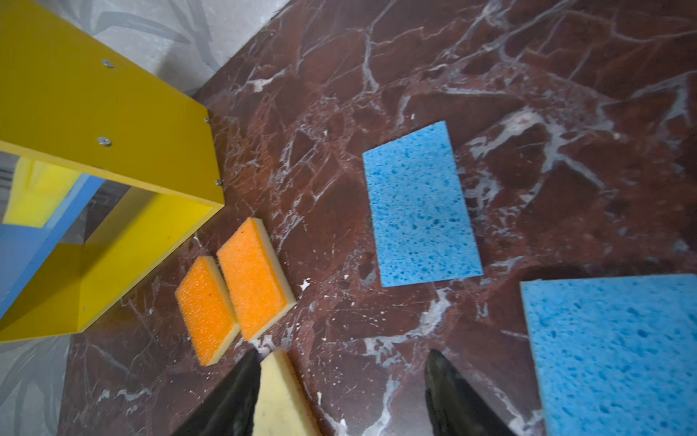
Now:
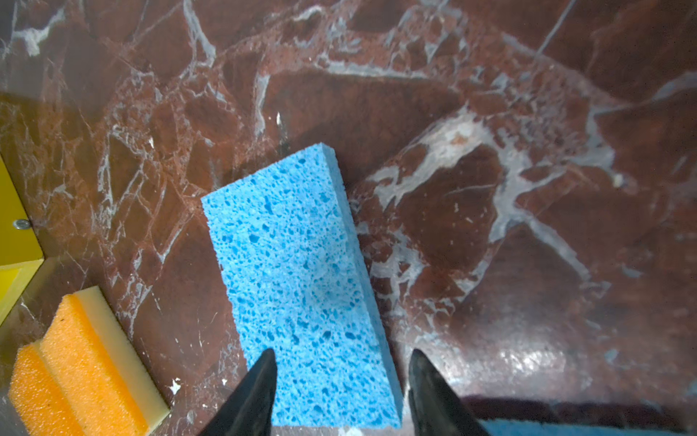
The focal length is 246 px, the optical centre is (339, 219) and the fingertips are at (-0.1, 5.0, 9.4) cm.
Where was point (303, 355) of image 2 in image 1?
[418, 235]
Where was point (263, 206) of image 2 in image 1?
[403, 154]
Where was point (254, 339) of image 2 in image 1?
[384, 230]
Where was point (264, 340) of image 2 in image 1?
[392, 229]
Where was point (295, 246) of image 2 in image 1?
[421, 173]
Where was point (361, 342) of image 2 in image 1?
[459, 223]
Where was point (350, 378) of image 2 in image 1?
[450, 246]
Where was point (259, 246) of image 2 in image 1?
[397, 175]
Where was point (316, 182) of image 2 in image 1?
[439, 139]
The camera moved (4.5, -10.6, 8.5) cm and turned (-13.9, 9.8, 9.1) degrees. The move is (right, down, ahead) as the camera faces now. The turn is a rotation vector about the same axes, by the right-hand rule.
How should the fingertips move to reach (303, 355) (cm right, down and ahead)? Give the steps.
Match in image 1: (418, 235)
Lens distortion: small
Without the rotation = (418, 235) rotated by (13.9, -9.8, -9.1) degrees = (371, 166)
Parallax in y = 166 - 355 = -189 px
Pixels from centre = 166 - 219 = -53 px
Depth = (focal length * move down - pixels from centre * move ahead) / parallax = (246 * (-10.6) - (-53) * 8.5) / (-189) = (-2607.6 - (-450.5)) / (-189) = -2157.1 / (-189) = 11.4 cm
Right of the camera ~ -1.6 cm
Down from the camera ~ 5.9 cm
From the fingertips = (right, down, depth) - fingertips = (-1.6, 5.9, 11.4) - (-0.1, 5.0, 9.4) = (-1.5, 0.9, 2.0) cm
If I closed now, would that point be between the fingertips? maybe
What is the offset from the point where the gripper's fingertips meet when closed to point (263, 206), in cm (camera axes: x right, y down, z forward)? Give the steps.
Match in image 1: (403, 154)
Lens distortion: small
Without the rotation = (403, 154) rotated by (13.9, -9.8, -9.1) degrees = (347, 80)
Parallax in y = 80 - 206 = -126 px
Pixels from centre = 80 - 219 = -139 px
Depth = (focal length * move down - pixels from centre * move ahead) / parallax = (246 * (-10.6) - (-139) * 8.5) / (-126) = (-2607.6 - (-1181.5)) / (-126) = -1426.1 / (-126) = 11.3 cm
Right of the camera = (x - centre x) * depth / focal length = (263 - 339) * 11.3 / 246 = -3.5 cm
Down from the camera = (y - centre y) * depth / focal length = (206 - 219) * 11.3 / 246 = -0.6 cm
From the fingertips = (right, down, depth) - fingertips = (-3.5, -0.6, 11.3) - (-0.1, 5.0, 9.4) = (-3.4, -5.6, 1.9) cm
If I closed now, would that point be between the fingertips? no
